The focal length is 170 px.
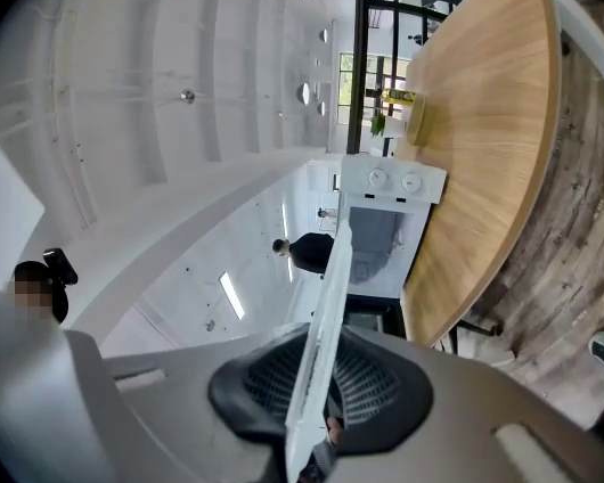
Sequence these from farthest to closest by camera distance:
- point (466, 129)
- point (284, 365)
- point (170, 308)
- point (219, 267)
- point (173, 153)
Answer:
1. point (219, 267)
2. point (170, 308)
3. point (173, 153)
4. point (466, 129)
5. point (284, 365)

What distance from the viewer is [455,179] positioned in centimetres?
26.4

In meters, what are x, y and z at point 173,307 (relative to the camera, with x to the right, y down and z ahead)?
(-2.211, 1.101, 2.542)

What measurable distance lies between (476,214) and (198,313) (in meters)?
3.951

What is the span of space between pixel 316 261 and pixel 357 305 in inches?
40.67

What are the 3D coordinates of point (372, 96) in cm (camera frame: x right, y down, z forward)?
(23.0, -51.4, 46.2)

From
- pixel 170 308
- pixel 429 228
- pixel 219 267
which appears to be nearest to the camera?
pixel 429 228

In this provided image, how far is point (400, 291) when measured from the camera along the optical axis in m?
0.487

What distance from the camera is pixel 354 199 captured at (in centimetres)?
39.0

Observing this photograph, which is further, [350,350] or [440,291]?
[440,291]

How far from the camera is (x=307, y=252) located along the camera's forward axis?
1545mm

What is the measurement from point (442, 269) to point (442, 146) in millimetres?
302

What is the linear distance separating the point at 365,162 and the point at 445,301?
33.3 centimetres

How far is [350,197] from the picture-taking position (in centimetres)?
38.7

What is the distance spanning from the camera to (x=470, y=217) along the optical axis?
21.8 centimetres

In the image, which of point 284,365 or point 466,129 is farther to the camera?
point 466,129

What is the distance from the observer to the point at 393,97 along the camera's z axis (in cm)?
42.0

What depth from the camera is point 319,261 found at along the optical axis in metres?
1.508

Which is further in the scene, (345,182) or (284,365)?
(345,182)

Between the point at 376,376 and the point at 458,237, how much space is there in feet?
1.095

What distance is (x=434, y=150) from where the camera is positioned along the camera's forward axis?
0.345 metres

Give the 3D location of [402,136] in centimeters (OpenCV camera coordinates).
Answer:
(43.6, -47.5, 61.0)

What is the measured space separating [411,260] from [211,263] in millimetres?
3678
